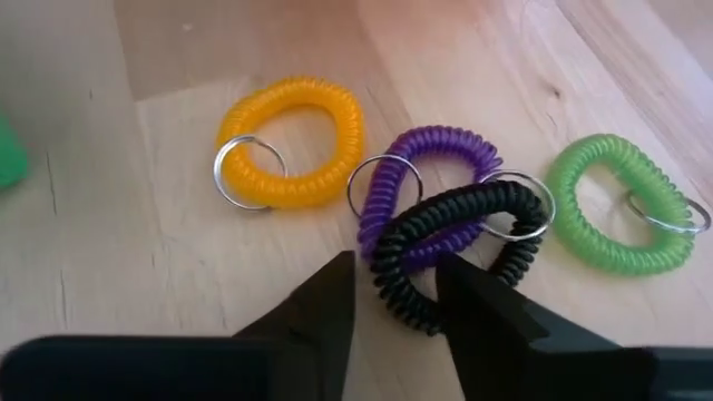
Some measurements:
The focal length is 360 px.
Prompt: Which direction, left or right in the image, do you nudge the yellow coil near (303, 191) to move it farther from the purple coil near (439, 139)?
Response: Left

Prompt: Which side of the purple coil near (439, 139), left or right in the camera view, faces away from the yellow coil near (303, 191)?
Response: Right

